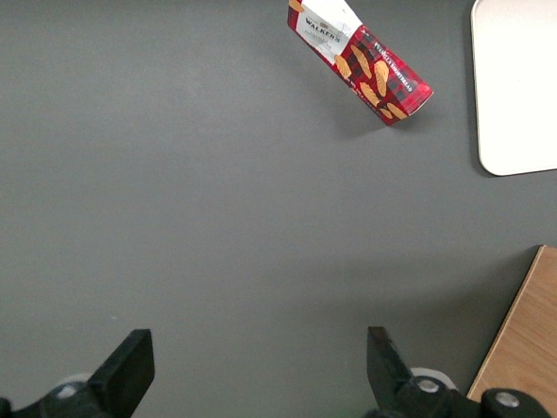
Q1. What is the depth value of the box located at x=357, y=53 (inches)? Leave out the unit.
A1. 18.2

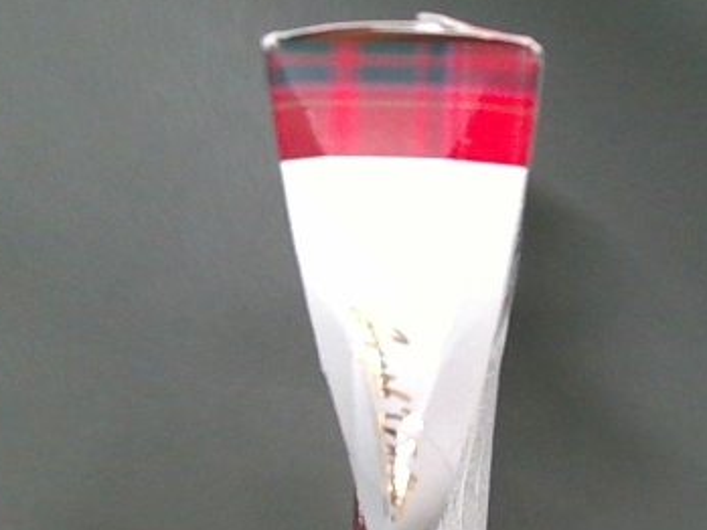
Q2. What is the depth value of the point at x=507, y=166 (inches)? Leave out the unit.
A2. 5.0

